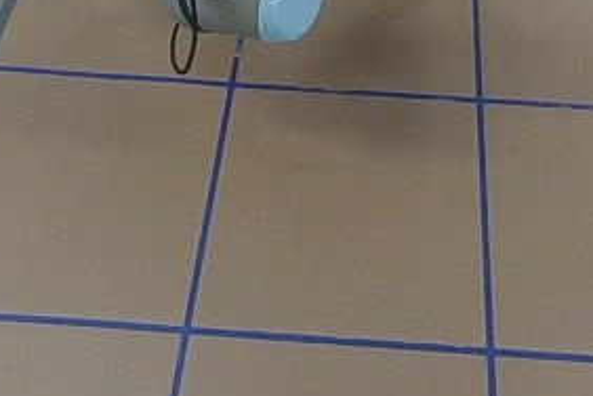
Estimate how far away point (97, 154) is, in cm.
118.0
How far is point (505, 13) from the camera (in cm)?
135.0
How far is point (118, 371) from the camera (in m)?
0.994
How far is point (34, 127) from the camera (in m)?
1.209
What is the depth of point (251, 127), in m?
1.213
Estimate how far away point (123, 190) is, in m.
1.146
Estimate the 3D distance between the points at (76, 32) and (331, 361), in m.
0.707
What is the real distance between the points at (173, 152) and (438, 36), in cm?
48.0
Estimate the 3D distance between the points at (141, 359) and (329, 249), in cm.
28.5
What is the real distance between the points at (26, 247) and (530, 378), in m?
0.707
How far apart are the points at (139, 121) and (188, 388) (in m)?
0.425
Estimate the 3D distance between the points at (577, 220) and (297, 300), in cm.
41.7
